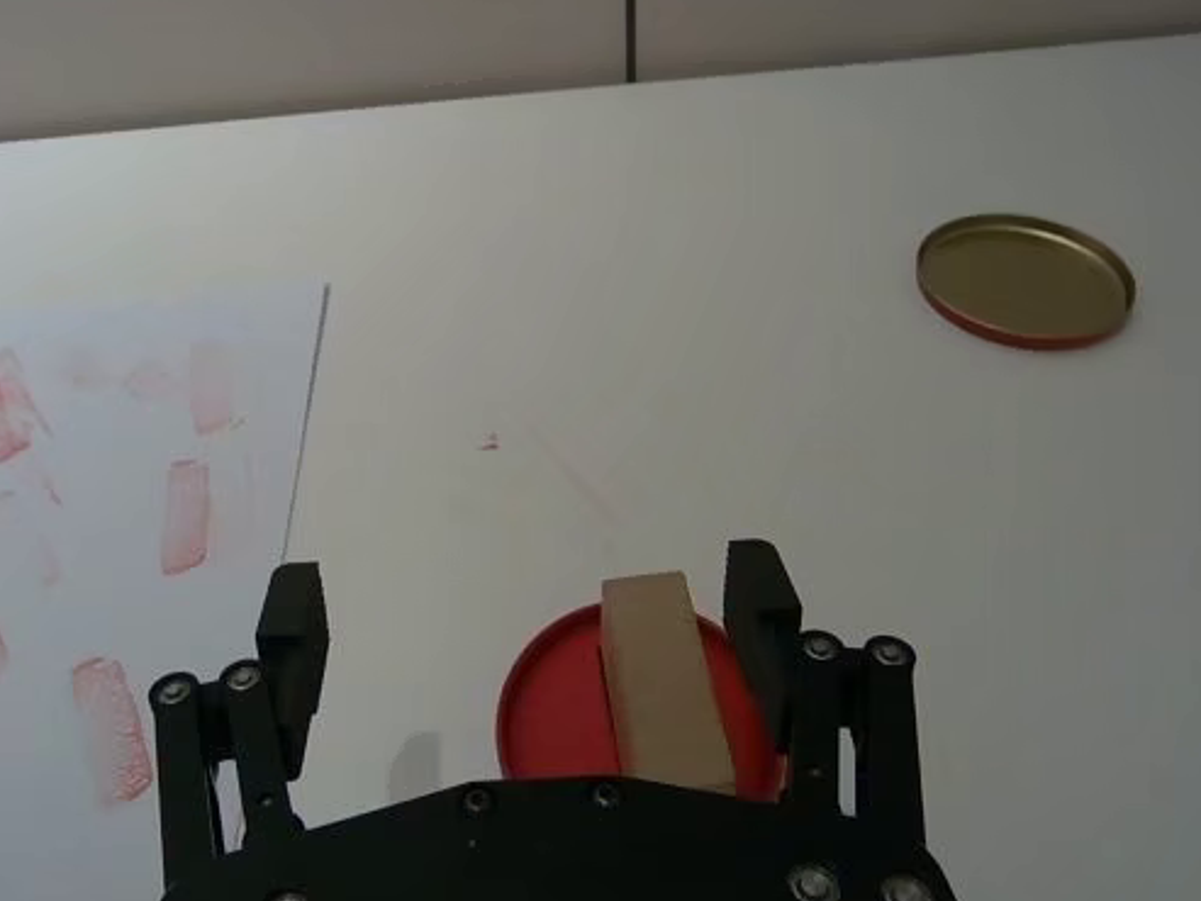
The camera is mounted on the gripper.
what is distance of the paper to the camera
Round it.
roughly 0.30 meters
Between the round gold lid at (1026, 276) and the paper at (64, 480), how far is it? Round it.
roughly 0.32 meters
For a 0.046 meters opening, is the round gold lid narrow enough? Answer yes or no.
no
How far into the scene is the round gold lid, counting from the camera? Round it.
roughly 0.32 meters
